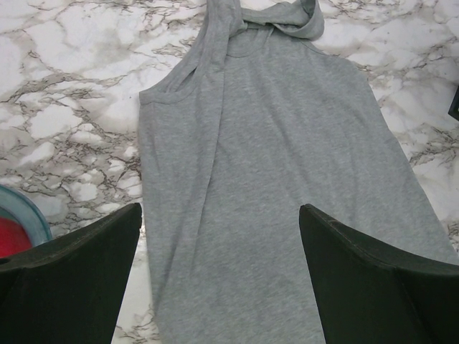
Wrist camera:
Measured sideways from the fingers, the position of the grey fabric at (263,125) is 5cm right.
Depth-wise, along the approach, the grey fabric lies in front of the fingers by 22cm.
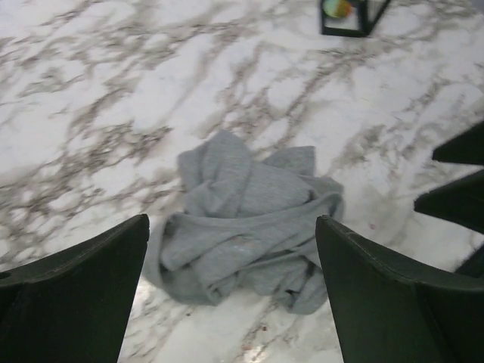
Depth-wise, along the approach, the grey fabric at (243,232) lies in front of the fingers by 7cm.
